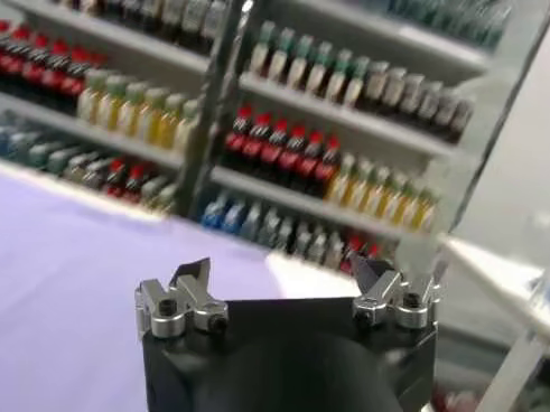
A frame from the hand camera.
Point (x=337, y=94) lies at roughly 1.304 metres from the camera.
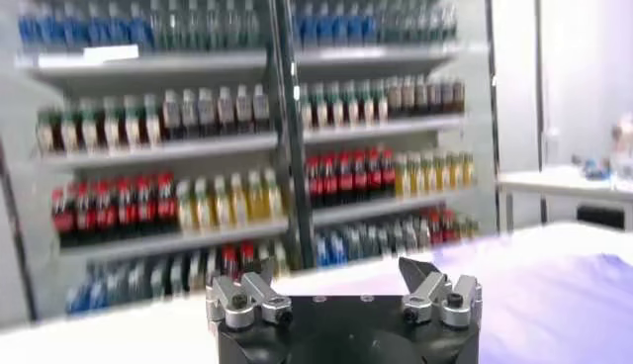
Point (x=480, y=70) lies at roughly 1.569 metres from the camera.
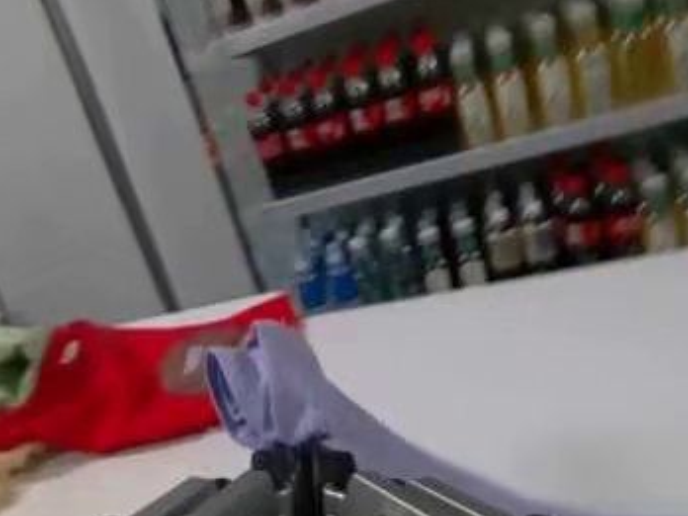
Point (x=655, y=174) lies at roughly 1.397 metres from the camera.
